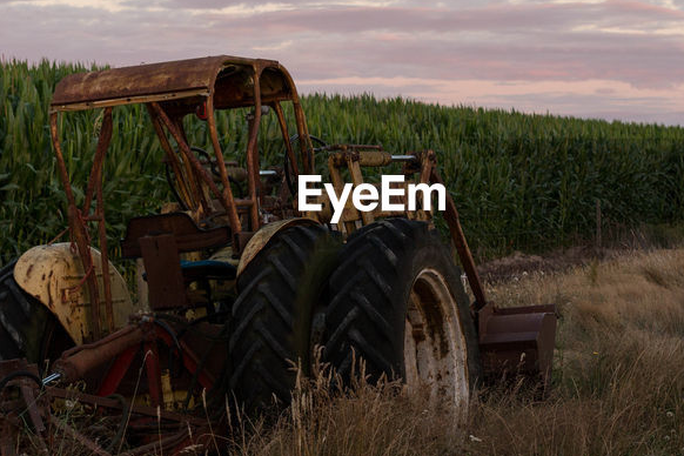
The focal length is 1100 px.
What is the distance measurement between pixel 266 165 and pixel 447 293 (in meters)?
11.0

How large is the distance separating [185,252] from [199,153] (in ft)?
4.00

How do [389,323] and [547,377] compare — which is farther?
[547,377]

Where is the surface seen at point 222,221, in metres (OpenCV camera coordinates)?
(-0.73, -0.04, 6.98)

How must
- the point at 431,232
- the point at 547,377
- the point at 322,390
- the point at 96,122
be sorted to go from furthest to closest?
1. the point at 96,122
2. the point at 547,377
3. the point at 431,232
4. the point at 322,390

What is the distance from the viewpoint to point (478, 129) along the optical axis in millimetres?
23217

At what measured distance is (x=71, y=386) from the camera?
19.8ft

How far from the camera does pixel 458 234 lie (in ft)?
27.9

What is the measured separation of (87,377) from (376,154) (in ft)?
9.40

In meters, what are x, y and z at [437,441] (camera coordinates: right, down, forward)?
(0.55, 1.21, 6.25)

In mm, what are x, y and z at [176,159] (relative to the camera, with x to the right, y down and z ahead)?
(-1032, -439, 7151)

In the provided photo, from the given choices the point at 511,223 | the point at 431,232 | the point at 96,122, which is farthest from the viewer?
the point at 511,223

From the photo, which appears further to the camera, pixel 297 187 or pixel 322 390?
pixel 297 187

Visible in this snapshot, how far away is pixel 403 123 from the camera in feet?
71.6

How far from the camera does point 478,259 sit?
68.8 ft

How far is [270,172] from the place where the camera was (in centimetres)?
776

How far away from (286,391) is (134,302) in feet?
6.32

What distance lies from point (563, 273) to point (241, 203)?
37.2ft

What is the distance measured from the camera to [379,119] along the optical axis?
74.1 ft

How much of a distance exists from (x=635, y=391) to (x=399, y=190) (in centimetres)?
235

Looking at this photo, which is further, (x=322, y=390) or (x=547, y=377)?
(x=547, y=377)

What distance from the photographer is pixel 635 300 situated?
12870mm

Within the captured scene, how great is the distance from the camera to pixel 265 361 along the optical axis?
19.2 ft
